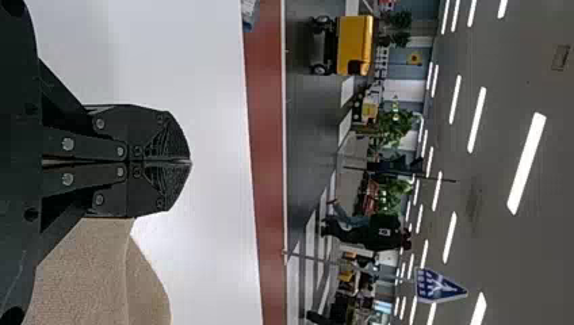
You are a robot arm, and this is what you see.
Looking at this photo, what's the depth of the spot at pixel 186,234?
Answer: 17.5 inches.
How far from the camera would you say the spot at pixel 233,217 is?
Answer: 22.9 inches.
Say the depth of the spot at pixel 356,29.
Answer: 143.5 inches.
Can you see whether the spot at pixel 523,286 or the spot at pixel 318,160 is farther from the camera?
Answer: The spot at pixel 318,160.
Can you tell if the spot at pixel 108,57 is closer to the camera than the spot at pixel 153,62?
Answer: Yes.
